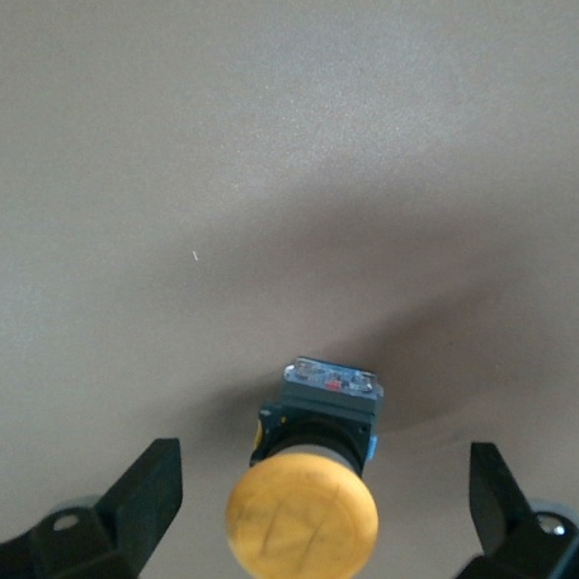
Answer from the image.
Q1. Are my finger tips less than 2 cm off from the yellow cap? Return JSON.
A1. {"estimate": false}

